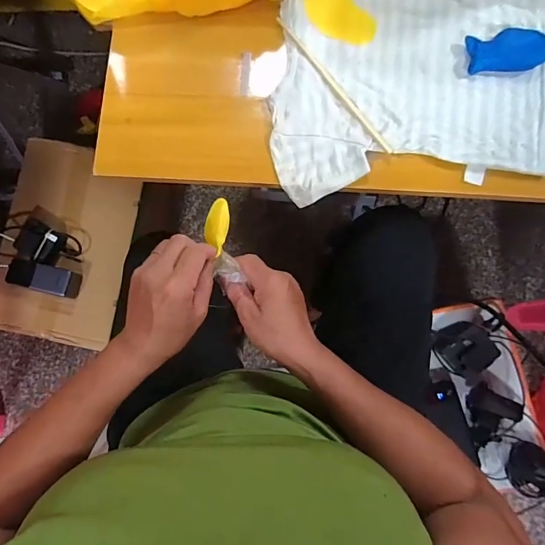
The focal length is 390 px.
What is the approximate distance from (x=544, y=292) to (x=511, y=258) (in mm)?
108

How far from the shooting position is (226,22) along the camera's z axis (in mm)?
512

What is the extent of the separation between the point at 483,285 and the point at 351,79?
26.61 inches

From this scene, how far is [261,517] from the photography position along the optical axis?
0.23 metres

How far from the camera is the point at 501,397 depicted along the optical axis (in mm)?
707

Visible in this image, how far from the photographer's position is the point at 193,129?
0.53m

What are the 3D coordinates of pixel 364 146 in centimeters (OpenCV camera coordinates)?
(10.5, -14.7, 45.8)

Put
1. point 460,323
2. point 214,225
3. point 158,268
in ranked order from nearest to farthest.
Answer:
point 158,268 < point 214,225 < point 460,323

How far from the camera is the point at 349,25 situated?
0.49 metres

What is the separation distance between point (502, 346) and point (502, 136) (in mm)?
397

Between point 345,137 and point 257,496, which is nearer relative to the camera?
point 257,496

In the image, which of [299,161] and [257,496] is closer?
[257,496]

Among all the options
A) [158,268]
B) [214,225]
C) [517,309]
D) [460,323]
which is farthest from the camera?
[517,309]

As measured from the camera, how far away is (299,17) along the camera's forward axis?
494 mm

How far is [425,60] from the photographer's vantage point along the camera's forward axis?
0.49 metres

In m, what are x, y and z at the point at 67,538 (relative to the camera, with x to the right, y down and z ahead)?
(-0.113, 0.147, 0.205)

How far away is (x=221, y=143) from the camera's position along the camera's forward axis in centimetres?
53.3

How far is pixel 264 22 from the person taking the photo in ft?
1.68

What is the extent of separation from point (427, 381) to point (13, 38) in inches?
57.54

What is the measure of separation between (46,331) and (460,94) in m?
0.81

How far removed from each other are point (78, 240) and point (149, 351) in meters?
0.54

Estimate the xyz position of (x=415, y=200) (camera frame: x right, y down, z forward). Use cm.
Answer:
(35.5, -18.2, 99.8)

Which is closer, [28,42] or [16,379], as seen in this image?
[16,379]
